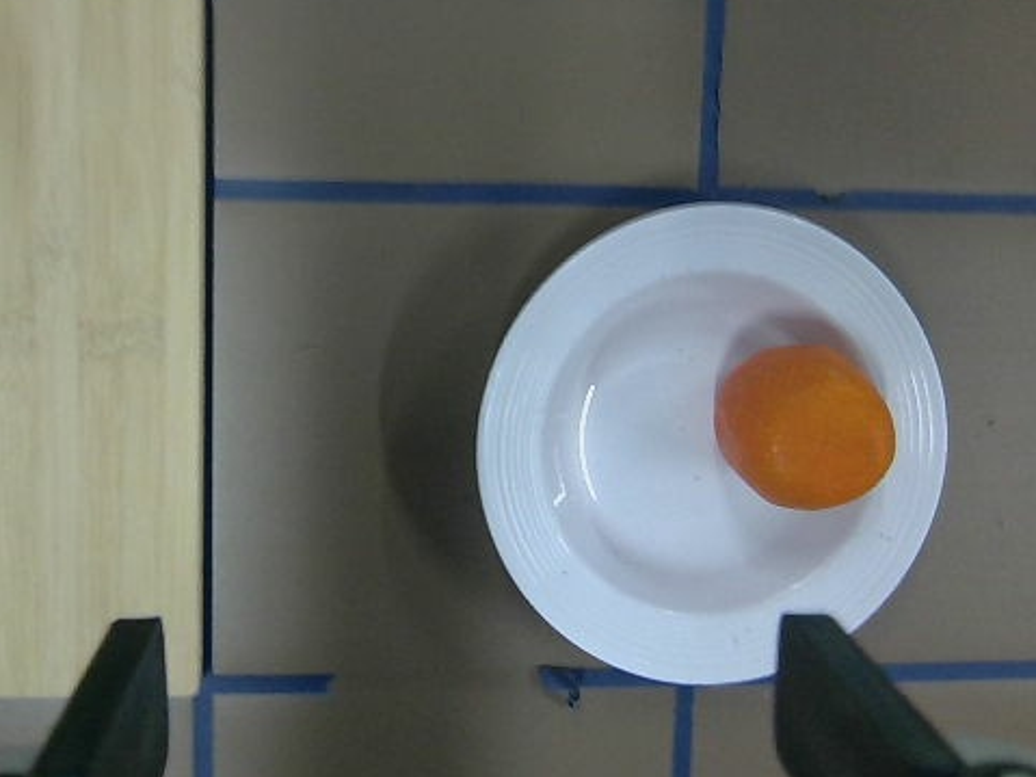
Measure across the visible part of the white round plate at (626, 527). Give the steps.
True size ≈ 22.1 cm
Edge pixels: (502, 553), (919, 329)
Size in the image = √((919 - 502)² + (553 - 329)²) = 473 px
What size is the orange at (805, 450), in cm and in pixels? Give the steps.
True size ≈ 7.1 cm
Edge pixels: (805, 347), (805, 507)
Size in the image = 507 - 347 = 160 px
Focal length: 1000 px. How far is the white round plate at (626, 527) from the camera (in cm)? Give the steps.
Distance from the camera = focal length · true size / size in the image = 1000 · 22.1 / 473 = 46.7 cm
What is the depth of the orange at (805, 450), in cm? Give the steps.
Distance from the camera = focal length · true size / size in the image = 1000 · 7.1 / 160 = 44.4 cm
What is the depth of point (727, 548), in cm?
49.3
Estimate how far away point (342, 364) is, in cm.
47.9
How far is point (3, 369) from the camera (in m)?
0.452
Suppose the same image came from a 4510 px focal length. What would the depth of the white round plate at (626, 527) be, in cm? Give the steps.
Distance from the camera = focal length · true size / size in the image = 4510 · 22.1 / 473 = 210.7 cm
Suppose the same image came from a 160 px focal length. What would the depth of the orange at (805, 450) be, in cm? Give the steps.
Distance from the camera = focal length · true size / size in the image = 160 · 7.1 / 160 = 7.1 cm
